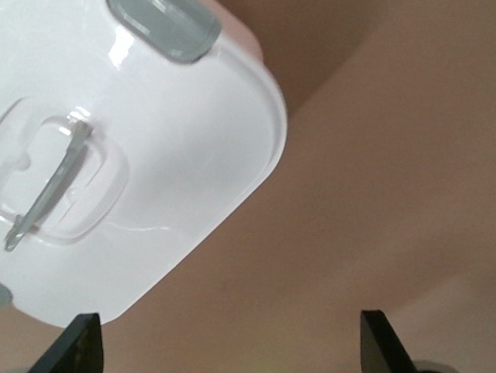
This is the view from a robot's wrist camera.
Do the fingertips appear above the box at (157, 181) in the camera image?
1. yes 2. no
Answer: 2
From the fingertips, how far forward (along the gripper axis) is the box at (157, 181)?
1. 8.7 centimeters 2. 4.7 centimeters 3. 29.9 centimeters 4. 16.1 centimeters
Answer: 4
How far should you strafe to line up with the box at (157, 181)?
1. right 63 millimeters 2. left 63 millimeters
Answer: 2
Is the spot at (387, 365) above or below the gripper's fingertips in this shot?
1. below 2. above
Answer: 1
